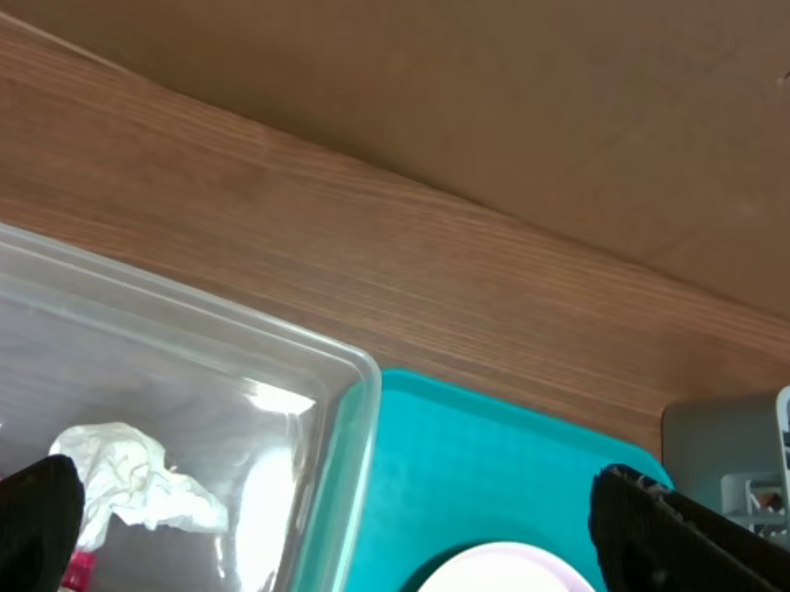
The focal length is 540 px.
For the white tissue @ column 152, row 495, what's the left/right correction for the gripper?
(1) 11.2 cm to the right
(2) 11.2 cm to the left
(2) 11.2 cm to the left
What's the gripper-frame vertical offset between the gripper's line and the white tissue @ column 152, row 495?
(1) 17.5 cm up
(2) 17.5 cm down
(2) 17.5 cm down
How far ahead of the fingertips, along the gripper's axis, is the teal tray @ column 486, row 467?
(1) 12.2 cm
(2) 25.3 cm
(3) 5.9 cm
(2) 25.3 cm
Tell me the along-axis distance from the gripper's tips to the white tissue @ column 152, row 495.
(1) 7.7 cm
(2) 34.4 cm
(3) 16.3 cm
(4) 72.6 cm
(3) 16.3 cm
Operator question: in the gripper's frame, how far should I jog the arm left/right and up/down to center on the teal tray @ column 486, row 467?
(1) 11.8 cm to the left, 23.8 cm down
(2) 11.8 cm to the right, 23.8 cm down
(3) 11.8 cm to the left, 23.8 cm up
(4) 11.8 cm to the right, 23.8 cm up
(2) 11.8 cm to the right, 23.8 cm down
